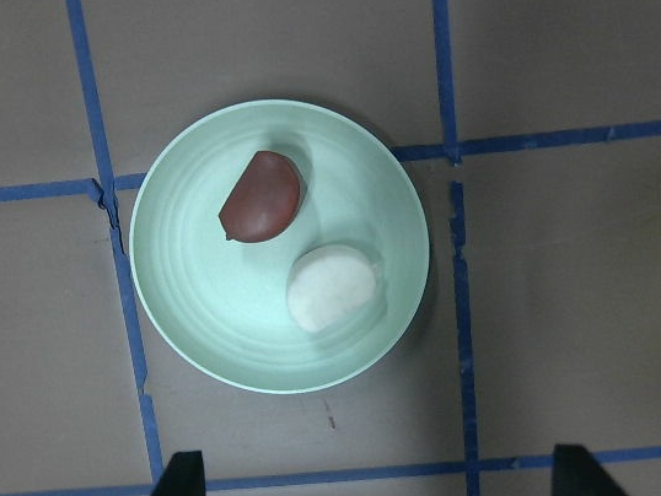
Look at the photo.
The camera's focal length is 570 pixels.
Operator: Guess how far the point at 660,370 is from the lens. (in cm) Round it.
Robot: The point at 660,370 sits about 42 cm away.
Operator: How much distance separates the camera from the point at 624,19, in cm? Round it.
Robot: I'd estimate 37 cm.
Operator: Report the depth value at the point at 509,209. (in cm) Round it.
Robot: That's 40 cm.
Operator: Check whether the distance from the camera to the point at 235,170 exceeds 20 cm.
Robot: yes
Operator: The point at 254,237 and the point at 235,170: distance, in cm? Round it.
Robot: ~6 cm
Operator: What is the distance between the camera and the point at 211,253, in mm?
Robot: It's 403 mm away.
